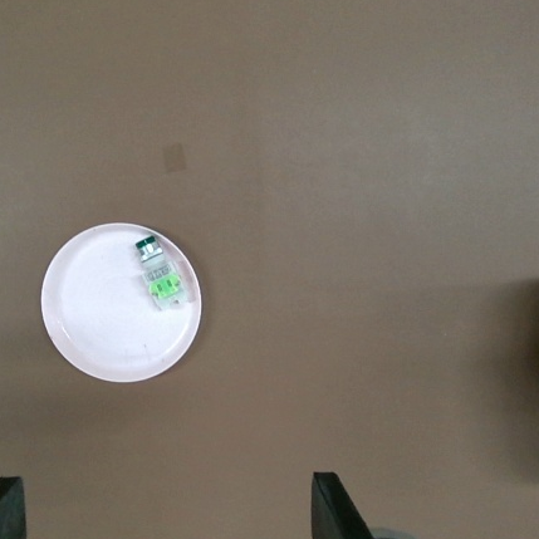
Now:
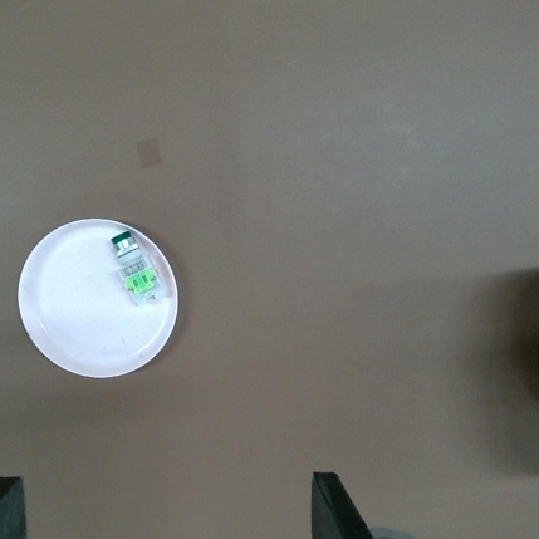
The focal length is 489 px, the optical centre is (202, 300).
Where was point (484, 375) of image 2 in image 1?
[503, 381]
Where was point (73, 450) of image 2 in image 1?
[93, 454]
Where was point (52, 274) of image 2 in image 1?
[74, 278]
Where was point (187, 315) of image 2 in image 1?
[210, 321]
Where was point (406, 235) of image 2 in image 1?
[428, 242]
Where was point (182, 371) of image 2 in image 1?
[204, 375]
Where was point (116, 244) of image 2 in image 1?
[140, 248]
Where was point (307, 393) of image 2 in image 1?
[328, 399]
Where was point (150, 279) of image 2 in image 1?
[174, 284]
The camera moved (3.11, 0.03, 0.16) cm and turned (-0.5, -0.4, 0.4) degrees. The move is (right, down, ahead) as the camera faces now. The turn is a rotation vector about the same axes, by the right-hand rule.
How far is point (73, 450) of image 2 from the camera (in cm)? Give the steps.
Same point in image 1: (93, 454)
Lens distortion: small
Without the rotation = (93, 454) rotated by (0.5, 0.4, -0.4) degrees = (98, 450)
Disparity in x = 98 - 73 = 25 px
Pixels from centre = 98 - 202 = -104 px
Depth = (focal length * move right - pixels from centre * move ahead) / disparity = (489 * 3.11 - (-104) * 0.16) / 25 = (1520.79 - (-16.64)) / 25 = 1537.43 / 25 = 61.5 cm
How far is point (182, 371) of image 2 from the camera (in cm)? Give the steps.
Same point in image 1: (204, 375)
Lens distortion: small
Without the rotation = (204, 375) rotated by (0.5, 0.4, -0.4) degrees = (208, 371)
Disparity in x = 208 - 182 = 26 px
Pixels from centre = 208 - 202 = 6 px
Depth = (focal length * move right - pixels from centre * move ahead) / disparity = (489 * 3.11 - 6 * 0.16) / 26 = (1520.79 - 0.96) / 26 = 1519.83 / 26 = 58.5 cm
